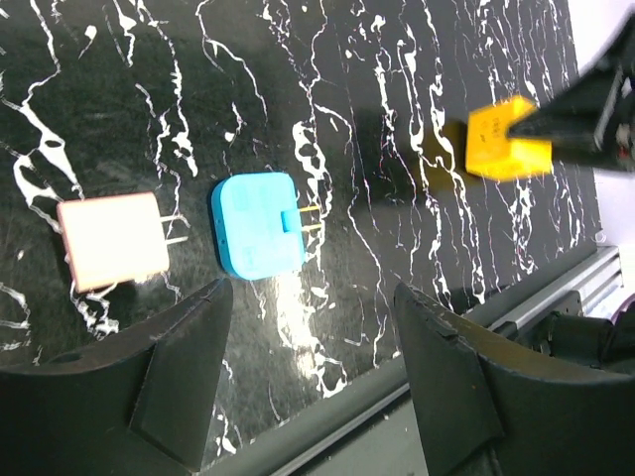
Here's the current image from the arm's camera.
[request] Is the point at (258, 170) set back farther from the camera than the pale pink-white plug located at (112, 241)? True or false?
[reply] true
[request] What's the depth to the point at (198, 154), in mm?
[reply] I'd say 237 mm.
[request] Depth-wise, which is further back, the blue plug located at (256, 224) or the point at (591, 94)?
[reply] the point at (591, 94)
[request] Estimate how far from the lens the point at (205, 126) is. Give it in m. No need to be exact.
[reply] Roughly 0.24 m from the viewpoint.
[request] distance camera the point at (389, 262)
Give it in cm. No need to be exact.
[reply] Around 33 cm.
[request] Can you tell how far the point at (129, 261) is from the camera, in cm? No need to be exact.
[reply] I'd say 19 cm.
